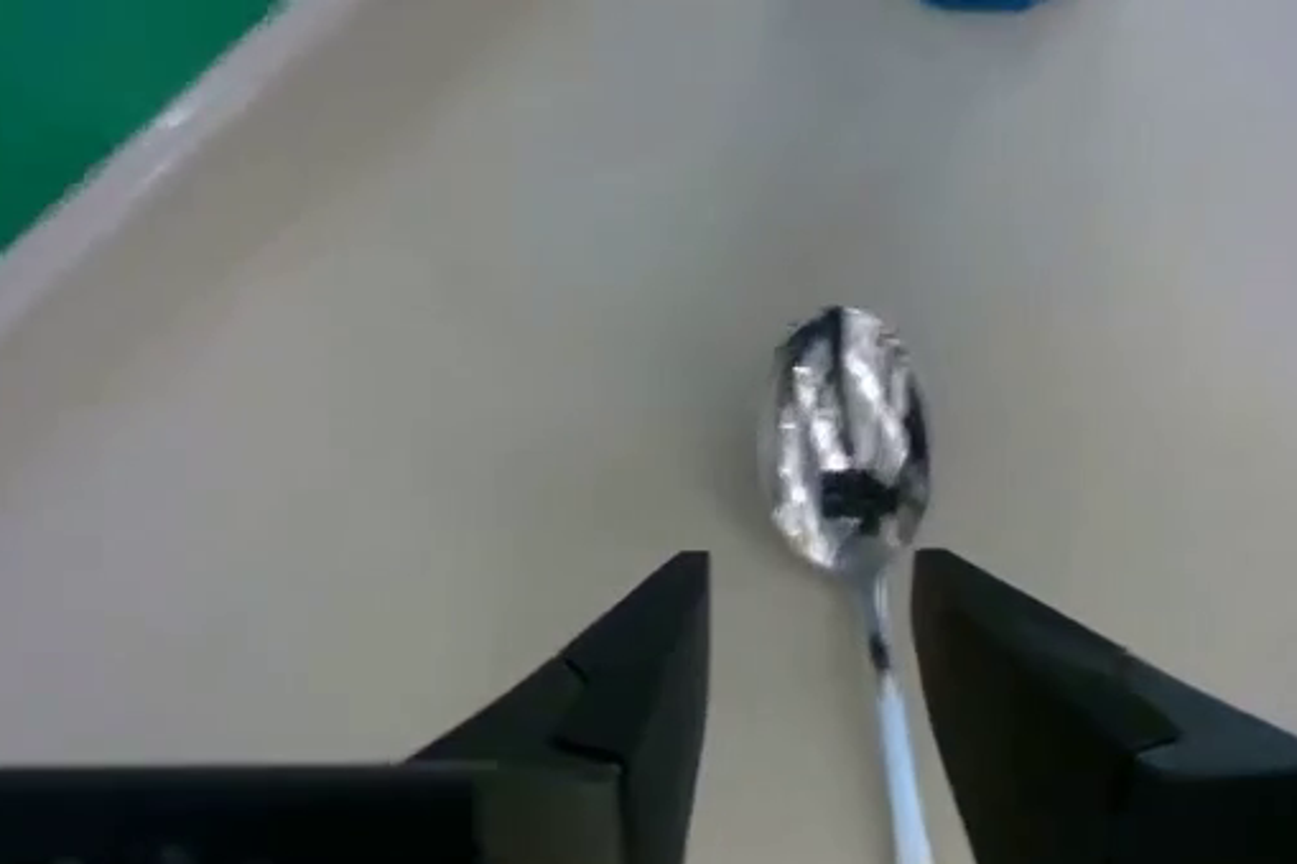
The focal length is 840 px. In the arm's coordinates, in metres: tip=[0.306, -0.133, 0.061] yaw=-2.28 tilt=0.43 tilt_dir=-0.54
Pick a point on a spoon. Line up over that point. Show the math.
Spoon: pixel (839, 470)
Going straight down, the gripper lands at: (829, 569)
Error right in the picture: about 0.002 m
Error up in the picture: about 0.019 m
Picture right, in the arm's axes = (cos(yaw), sin(yaw)) = (cos(-2.28), sin(-2.28)) = (-0.651, -0.759)
Picture up, in the arm's axes = (-sin(yaw), cos(yaw)) = (0.759, -0.651)
Move = error right * picture right + error up * picture up = 0.002 * (-0.651, -0.759) + 0.019 * (0.759, -0.651) = (0.013, -0.014) m
New position = tip + move = (0.306, -0.133) + (0.013, -0.014) = (0.319, -0.147) m
Length of the move = sqrt(0.013^2 + (-0.014)^2) = 0.019 m
Lined up to begin with (within 0.02 m)? 0.019 < 0.02, so yes
